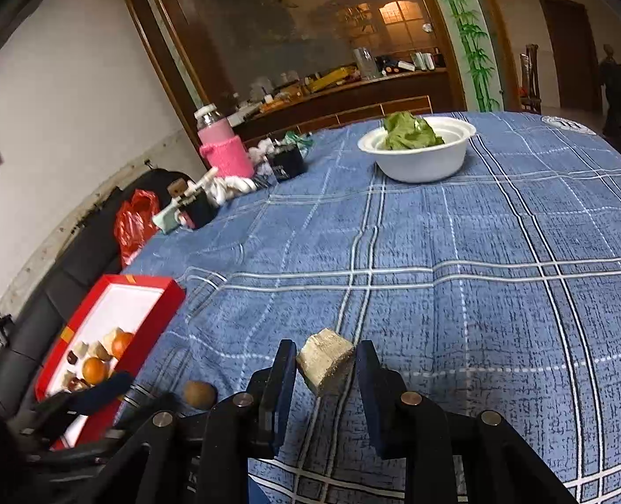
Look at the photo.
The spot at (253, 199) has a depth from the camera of 16.3 inches.
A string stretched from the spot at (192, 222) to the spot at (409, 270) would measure 14.9 inches.
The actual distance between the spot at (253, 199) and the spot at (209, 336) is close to 10.0 inches.
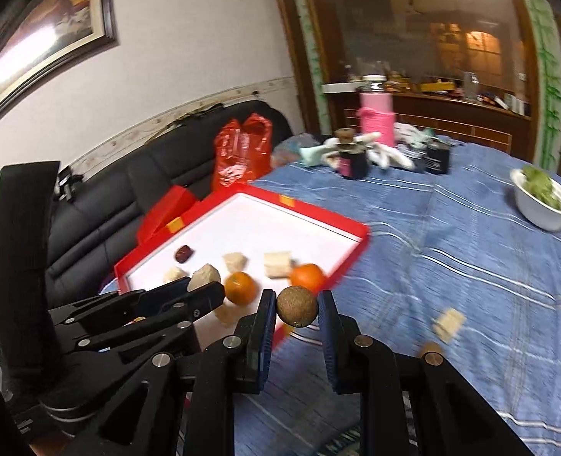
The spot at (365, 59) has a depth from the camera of 45.7 inches.
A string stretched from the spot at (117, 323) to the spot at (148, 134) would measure 53.3 inches.
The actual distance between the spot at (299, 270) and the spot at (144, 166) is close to 43.4 inches.
